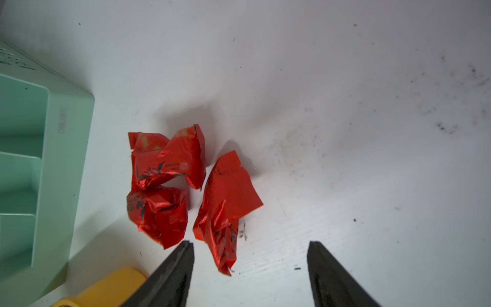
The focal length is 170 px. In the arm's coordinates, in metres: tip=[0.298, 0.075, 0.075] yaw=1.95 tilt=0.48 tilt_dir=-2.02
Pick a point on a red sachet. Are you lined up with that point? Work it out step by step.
Red sachet: at (164, 159)
Going straight down, the gripper lands at: (271, 202)
Offset right in the picture ~ -0.082 m
Offset up in the picture ~ 0.039 m
Picture right, in the arm's axes = (cos(yaw), sin(yaw)) = (cos(1.95), sin(1.95)) = (-0.370, 0.929)
Picture up, in the arm's axes = (-sin(yaw), cos(yaw)) = (-0.929, -0.370)
Move = offset right * picture right + offset up * picture up = -0.082 * (-0.370, 0.929) + 0.039 * (-0.929, -0.370) = (-0.006, -0.091) m
New position = tip + move = (0.298, 0.075) + (-0.006, -0.091) = (0.292, -0.016) m
Distance to move = sqrt((-0.006)**2 + (-0.091)**2) = 0.091 m
Lined up (within 0.02 m)? 0.091 >= 0.02, so no
